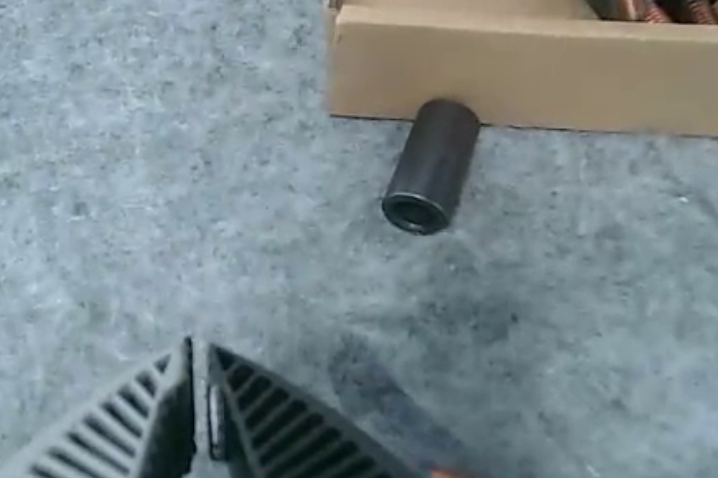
<question>Please work out how wide the loose sleeve is. Roughly is fine. Write numbers in words.</question>
<answer>eighteen millimetres</answer>
<question>Measure longest side of the loose sleeve. Roughly is fine. Write numbers in words.</question>
<answer>thirty-eight millimetres</answer>
<question>Depth estimate for the loose sleeve, please. Roughly is fine. Write numbers in words.</question>
<answer>one hundred ninety millimetres</answer>
